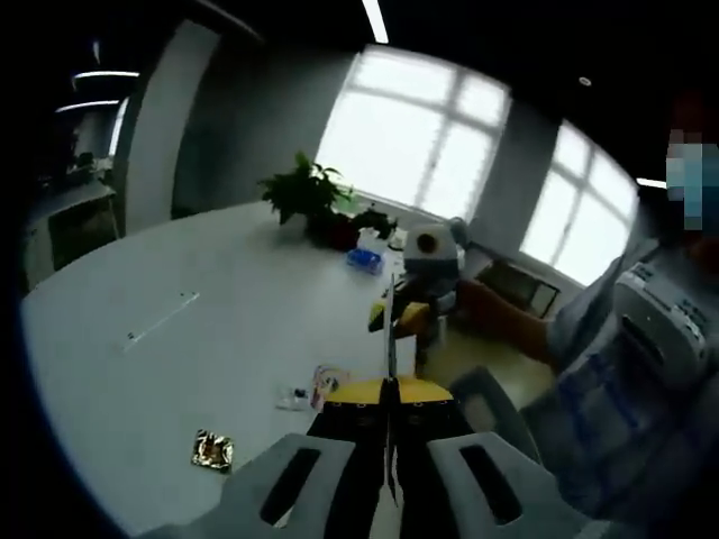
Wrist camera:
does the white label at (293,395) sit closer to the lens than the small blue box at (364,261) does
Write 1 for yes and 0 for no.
1
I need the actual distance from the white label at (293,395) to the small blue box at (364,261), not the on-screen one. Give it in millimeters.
646 millimeters
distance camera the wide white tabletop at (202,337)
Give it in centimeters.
37.7 centimeters
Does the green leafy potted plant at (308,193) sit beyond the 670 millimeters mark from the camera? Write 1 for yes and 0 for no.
1
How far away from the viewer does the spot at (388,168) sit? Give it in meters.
2.205 meters
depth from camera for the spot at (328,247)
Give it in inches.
41.5 inches
